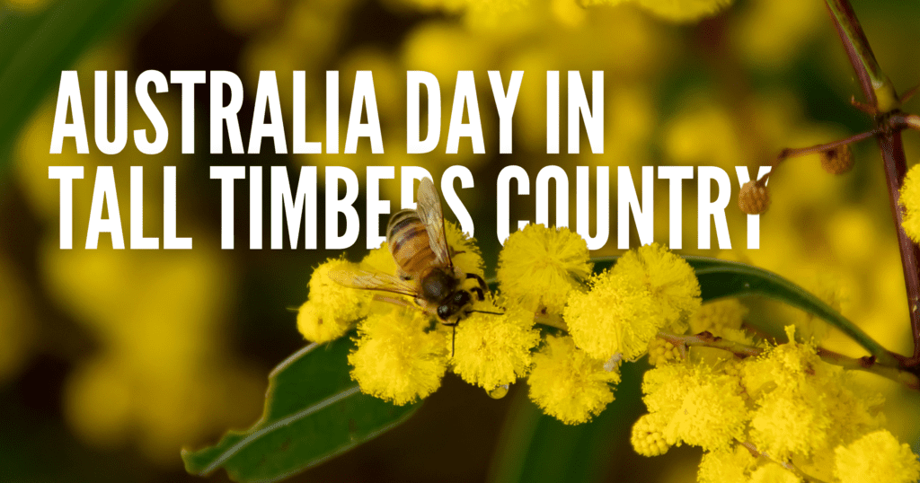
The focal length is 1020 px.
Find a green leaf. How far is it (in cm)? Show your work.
Location: (765, 286)
Edges: (597, 259), (895, 361)
Apparent size = √((895 - 597)² + (361 - 259)²) = 315 px
Physical size ≈ 3.0 cm
Distance from the camera = focal length × physical size / apparent size = 1020 × 3.0 / 315 = 9.7 cm
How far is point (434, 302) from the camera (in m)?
0.10
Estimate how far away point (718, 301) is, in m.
0.10
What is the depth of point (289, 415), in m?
0.10
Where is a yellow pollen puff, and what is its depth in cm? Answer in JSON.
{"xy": [695, 405], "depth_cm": 8.7}
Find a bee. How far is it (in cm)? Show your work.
Location: (421, 264)
Edges: (390, 216), (462, 320)
Apparent size = √((462 - 390)² + (320 - 216)²) = 126 px
Physical size ≈ 1.3 cm
Distance from the camera = focal length × physical size / apparent size = 1020 × 1.3 / 126 = 10.5 cm
